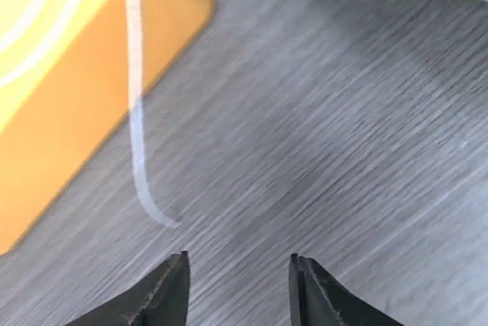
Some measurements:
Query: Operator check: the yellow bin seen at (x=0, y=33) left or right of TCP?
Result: Left
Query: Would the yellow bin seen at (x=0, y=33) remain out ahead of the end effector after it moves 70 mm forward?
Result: Yes
